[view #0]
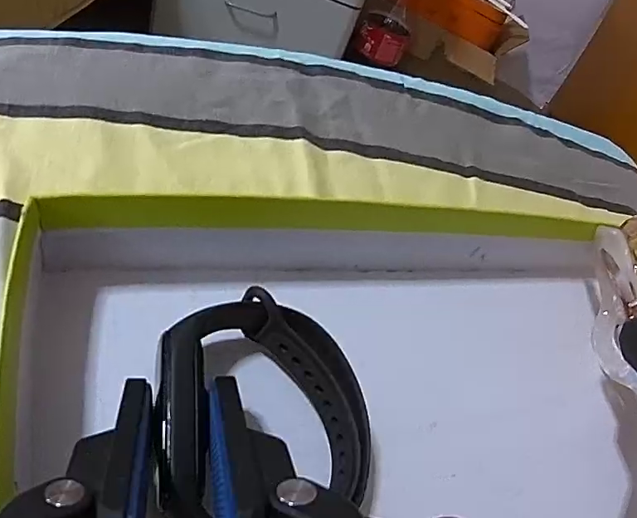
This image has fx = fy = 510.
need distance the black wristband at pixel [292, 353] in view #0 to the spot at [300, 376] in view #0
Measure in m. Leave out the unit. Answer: 0.007
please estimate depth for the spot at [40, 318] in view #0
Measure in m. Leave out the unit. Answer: 0.124
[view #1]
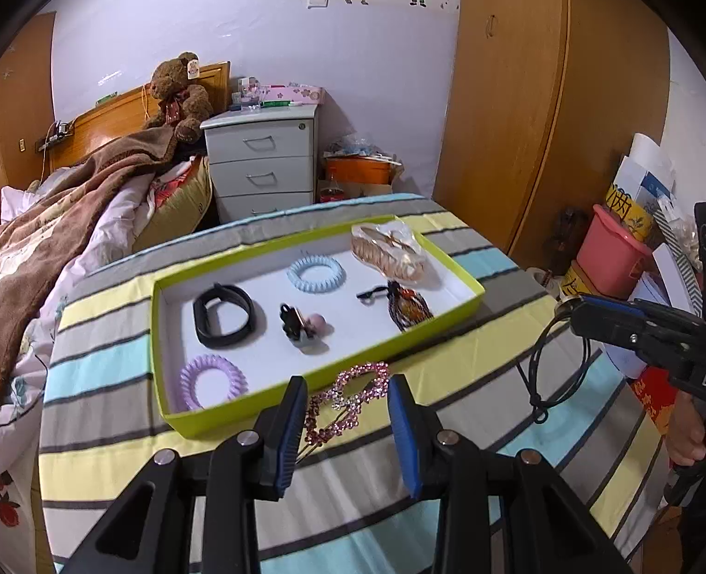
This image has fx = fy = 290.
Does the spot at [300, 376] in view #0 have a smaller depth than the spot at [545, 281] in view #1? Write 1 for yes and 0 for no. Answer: 1
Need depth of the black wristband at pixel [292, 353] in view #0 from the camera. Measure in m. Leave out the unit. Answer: 0.142
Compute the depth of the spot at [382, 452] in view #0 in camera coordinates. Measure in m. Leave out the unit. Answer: 0.144
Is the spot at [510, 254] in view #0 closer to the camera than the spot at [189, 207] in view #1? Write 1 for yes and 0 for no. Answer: 1
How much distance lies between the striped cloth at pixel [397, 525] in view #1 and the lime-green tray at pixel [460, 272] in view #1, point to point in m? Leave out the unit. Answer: 0.226
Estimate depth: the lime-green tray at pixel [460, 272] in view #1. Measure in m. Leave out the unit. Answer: 0.268
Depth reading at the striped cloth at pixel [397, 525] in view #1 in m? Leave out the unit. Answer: 0.126
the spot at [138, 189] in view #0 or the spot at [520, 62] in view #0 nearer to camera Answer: spot at [138, 189] in view #0
